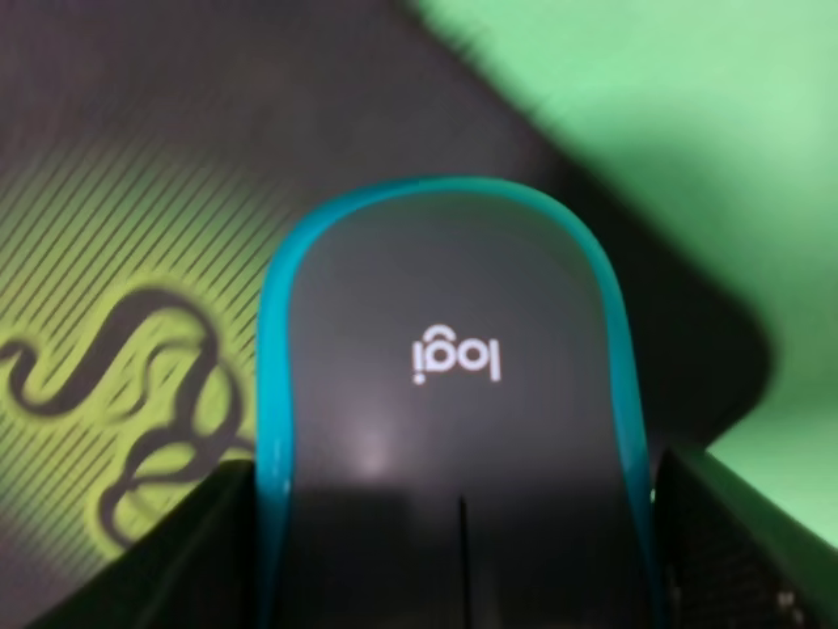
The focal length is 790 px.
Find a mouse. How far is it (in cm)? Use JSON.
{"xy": [452, 459], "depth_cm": 9.8}
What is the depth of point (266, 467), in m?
0.10
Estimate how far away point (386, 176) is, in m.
0.21
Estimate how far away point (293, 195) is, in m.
0.21
